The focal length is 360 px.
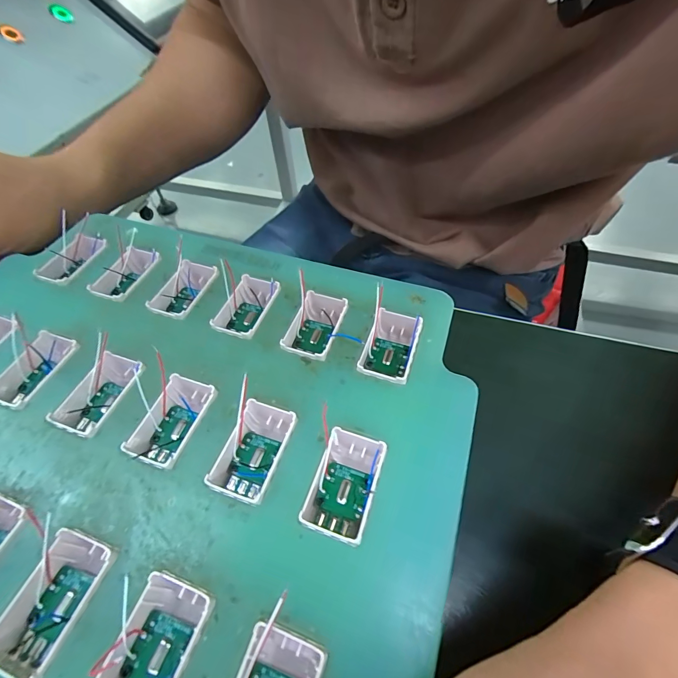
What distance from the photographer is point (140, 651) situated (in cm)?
9.6

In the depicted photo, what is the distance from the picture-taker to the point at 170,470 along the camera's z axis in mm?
117

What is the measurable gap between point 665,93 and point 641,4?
0.042 m

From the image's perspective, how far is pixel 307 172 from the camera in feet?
3.814

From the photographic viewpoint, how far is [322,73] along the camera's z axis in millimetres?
241

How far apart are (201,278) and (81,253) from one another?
0.218ft

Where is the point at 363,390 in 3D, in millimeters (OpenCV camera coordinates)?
(9, 19, 132)

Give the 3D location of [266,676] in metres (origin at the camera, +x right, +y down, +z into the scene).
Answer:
(-0.018, 0.086, 0.093)

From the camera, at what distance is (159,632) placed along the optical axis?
99 millimetres

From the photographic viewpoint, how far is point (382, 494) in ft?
0.363

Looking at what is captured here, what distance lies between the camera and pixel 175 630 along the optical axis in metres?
0.099

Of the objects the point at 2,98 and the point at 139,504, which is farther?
the point at 2,98

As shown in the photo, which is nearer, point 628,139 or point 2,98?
point 628,139

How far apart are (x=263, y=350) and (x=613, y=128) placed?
0.646 feet

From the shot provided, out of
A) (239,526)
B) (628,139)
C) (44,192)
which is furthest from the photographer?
(44,192)

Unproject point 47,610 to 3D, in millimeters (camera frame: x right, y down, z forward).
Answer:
(-82, 76, 102)

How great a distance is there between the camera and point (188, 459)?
0.119 metres

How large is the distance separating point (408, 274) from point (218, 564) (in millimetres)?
318

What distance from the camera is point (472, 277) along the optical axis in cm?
37.6

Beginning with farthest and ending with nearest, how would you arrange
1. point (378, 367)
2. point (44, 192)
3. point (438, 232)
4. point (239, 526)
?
1. point (438, 232)
2. point (44, 192)
3. point (378, 367)
4. point (239, 526)

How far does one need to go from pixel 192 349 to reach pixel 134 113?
213 mm

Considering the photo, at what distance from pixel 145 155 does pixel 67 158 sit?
1.98 inches

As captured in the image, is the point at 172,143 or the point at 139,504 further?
the point at 172,143
